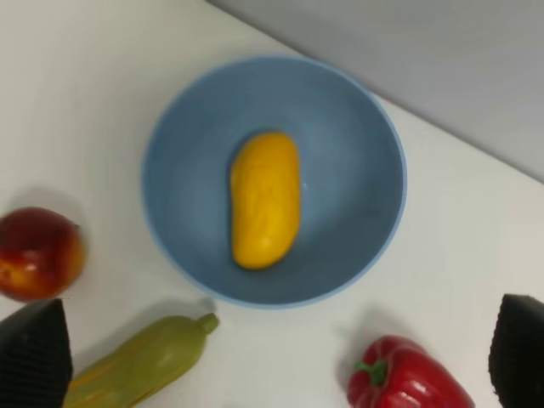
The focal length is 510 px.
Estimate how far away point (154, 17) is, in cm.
49.7
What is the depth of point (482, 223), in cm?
44.5
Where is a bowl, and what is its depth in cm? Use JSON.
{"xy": [303, 98], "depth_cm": 42.3}
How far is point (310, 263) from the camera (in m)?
0.40
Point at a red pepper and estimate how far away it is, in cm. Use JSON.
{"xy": [397, 376], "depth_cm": 35.2}
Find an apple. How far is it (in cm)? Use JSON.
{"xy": [42, 248], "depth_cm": 38.5}
